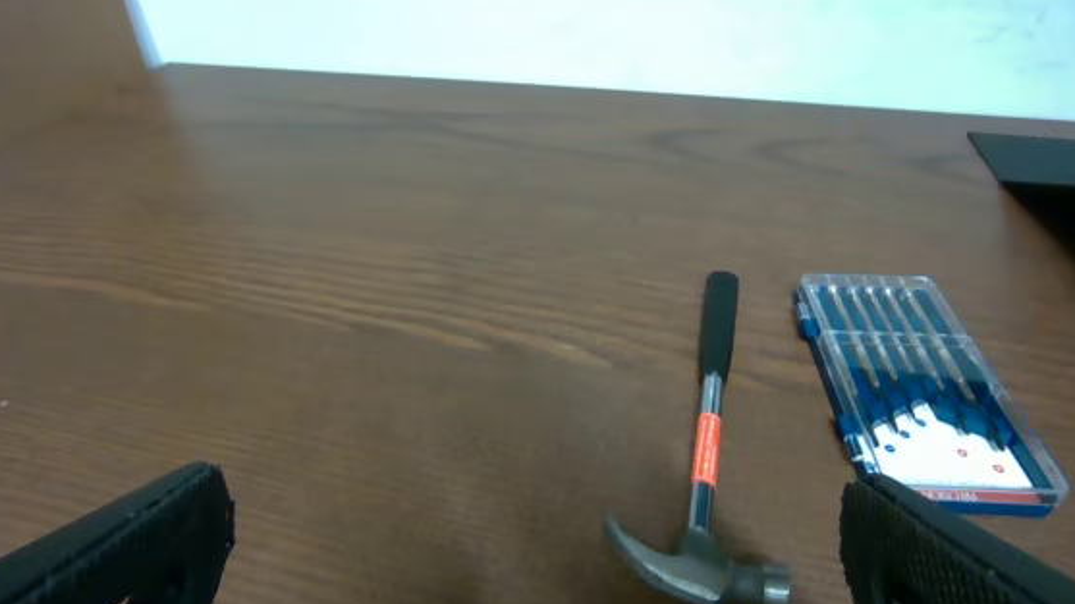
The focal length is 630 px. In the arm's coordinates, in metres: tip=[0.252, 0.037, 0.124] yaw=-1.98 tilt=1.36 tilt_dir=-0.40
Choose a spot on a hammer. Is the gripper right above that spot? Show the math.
Hammer: at (707, 456)
Where the gripper would land: below the image
Error right in the image ≈ 0.065 m
Error up in the image ≈ 0.099 m
Image right, in the arm's axes = (cos(yaw), sin(yaw)) = (cos(-1.98), sin(-1.98)) = (-0.398, -0.917)
Image up, in the arm's axes = (-sin(yaw), cos(yaw)) = (0.917, -0.398)
Move = error right × image right + error up × image up = 0.065 × (-0.398, -0.917) + 0.099 × (0.917, -0.398) = (0.065, -0.099) m
Target = tip + move = (0.252, 0.037) + (0.065, -0.099) = (0.317, -0.062) m
Length of the move = √(0.065² + (-0.099)²) = 0.118 m
Lined up (within 0.02 m)? 0.118 ≥ 0.02, so no
